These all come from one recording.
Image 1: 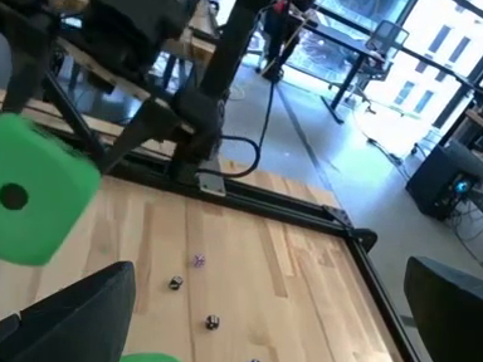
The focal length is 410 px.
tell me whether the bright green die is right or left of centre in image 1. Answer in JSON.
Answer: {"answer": "left"}
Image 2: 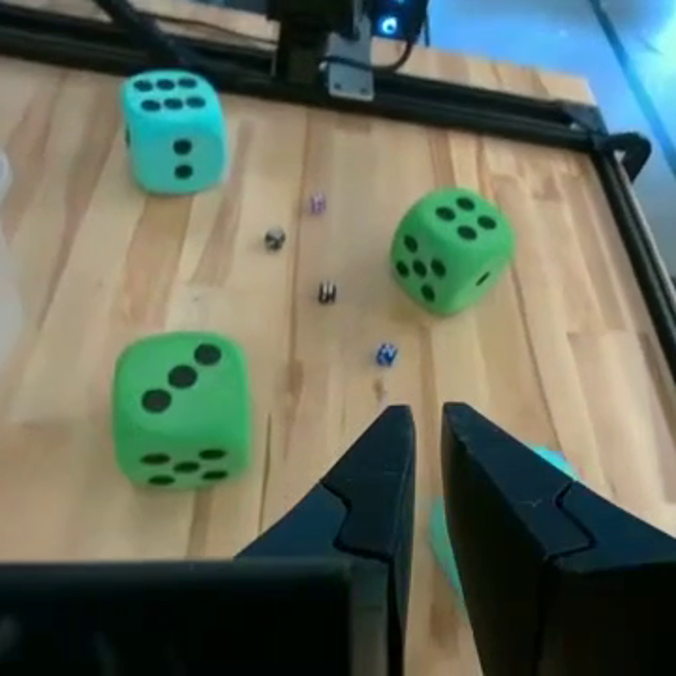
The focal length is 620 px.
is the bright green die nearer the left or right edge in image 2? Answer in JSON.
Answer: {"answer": "left"}
